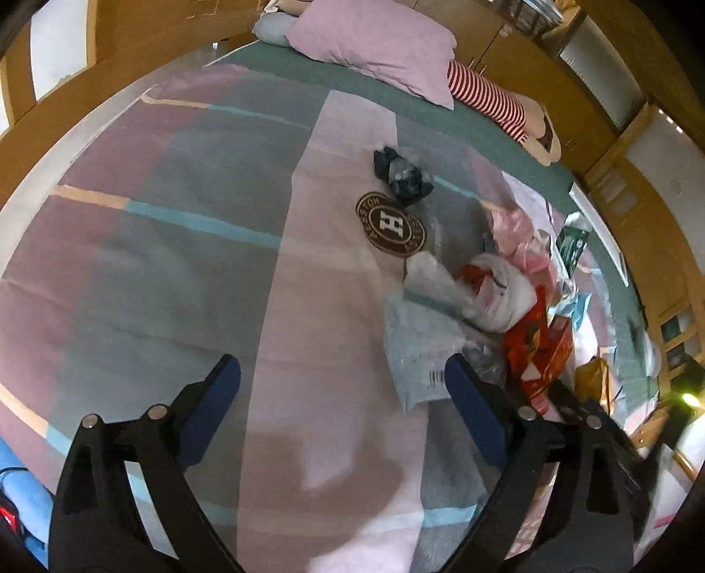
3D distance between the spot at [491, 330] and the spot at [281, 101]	16 in
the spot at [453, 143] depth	18 in
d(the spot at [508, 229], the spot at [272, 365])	11 in
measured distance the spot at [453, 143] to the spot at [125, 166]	22 in
